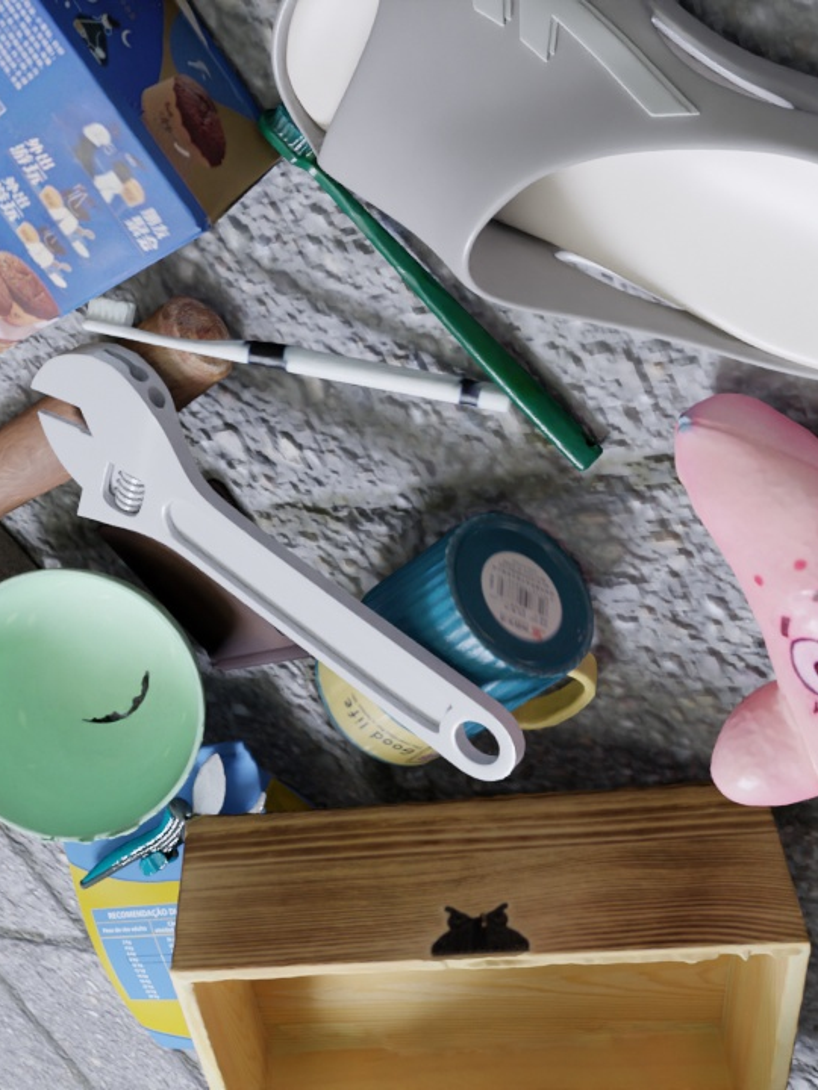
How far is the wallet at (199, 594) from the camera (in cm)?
74.1
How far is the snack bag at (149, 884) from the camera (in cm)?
84.3
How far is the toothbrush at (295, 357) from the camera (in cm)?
58.2
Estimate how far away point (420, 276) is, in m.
0.537
